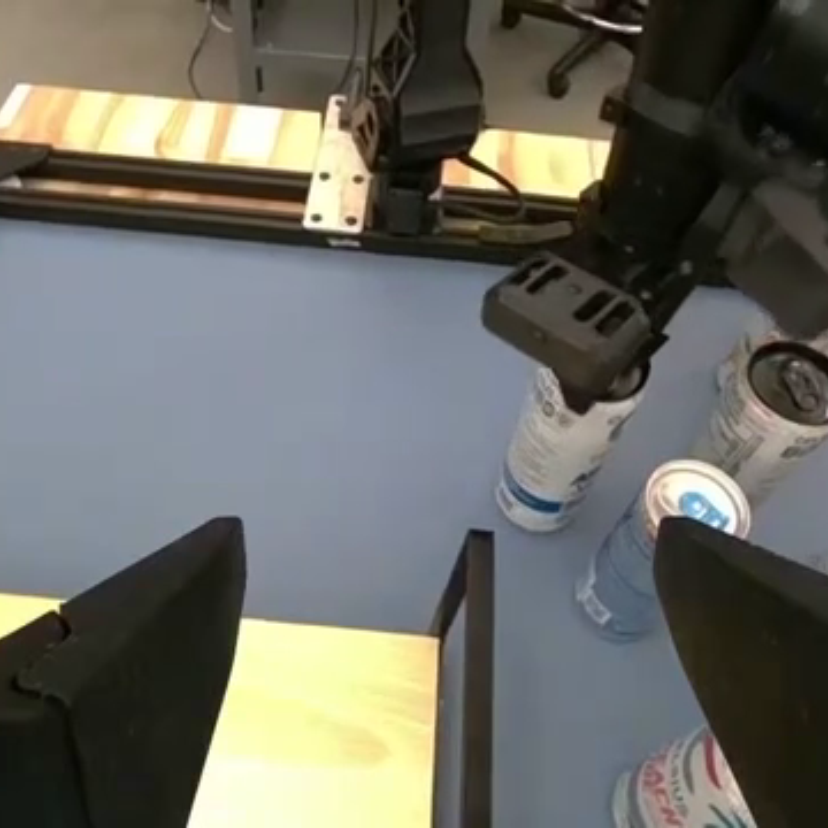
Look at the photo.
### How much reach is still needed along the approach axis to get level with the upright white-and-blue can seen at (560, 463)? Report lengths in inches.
12.4 inches or so.

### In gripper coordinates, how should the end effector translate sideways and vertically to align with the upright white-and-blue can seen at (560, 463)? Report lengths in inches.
Move 3.8 inches to the right and 4.7 inches down.

